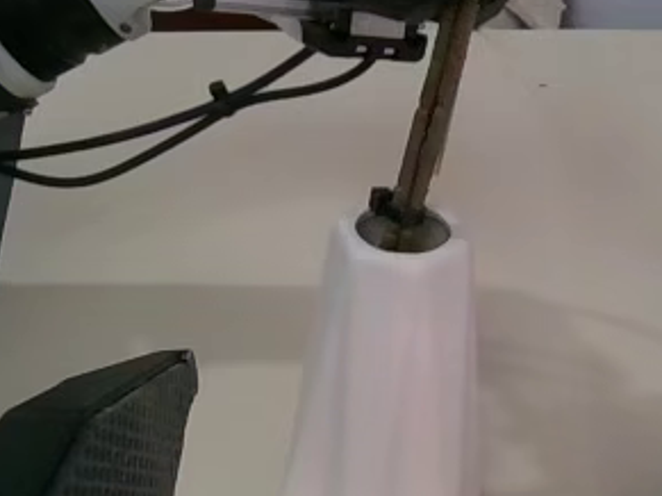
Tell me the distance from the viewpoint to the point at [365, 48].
0.298 m
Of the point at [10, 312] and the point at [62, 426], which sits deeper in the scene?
the point at [10, 312]
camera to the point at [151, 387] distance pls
0.092 m
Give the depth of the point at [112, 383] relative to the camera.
0.087 m
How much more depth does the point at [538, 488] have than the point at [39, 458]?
0.308 m
